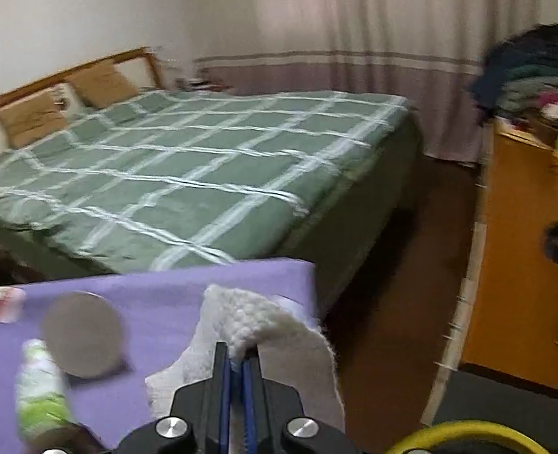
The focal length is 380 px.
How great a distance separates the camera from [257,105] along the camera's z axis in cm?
207.2

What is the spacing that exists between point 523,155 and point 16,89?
2826 mm

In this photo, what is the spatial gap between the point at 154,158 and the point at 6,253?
86.1 centimetres

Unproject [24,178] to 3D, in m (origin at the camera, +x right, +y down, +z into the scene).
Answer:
(-1.285, -0.281, 1.581)

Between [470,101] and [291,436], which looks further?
[470,101]

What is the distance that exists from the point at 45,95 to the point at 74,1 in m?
0.831

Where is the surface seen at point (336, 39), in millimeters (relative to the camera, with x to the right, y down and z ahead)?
(480, -1458, 2636)

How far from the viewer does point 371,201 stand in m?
1.388

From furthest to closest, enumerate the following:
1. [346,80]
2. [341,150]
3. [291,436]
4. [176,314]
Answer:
1. [346,80]
2. [341,150]
3. [176,314]
4. [291,436]

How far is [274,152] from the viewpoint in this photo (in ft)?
4.338

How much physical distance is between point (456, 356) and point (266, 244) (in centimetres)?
49.3

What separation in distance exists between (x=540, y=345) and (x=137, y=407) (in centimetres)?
63.1

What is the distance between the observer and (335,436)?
0.072 m

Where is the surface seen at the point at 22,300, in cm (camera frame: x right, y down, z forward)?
(-36.7, 10.0, 43.8)

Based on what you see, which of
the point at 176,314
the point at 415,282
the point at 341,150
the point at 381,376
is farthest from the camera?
the point at 415,282

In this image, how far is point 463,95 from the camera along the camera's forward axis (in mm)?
2295

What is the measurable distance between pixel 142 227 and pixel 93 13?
2.367 m

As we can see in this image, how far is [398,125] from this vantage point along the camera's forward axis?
1.680 metres

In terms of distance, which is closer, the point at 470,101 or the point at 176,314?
the point at 176,314

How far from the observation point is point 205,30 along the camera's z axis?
3089mm

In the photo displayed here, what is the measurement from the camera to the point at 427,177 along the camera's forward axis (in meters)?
2.453

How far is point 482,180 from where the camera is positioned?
7.745 feet

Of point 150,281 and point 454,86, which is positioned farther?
point 454,86
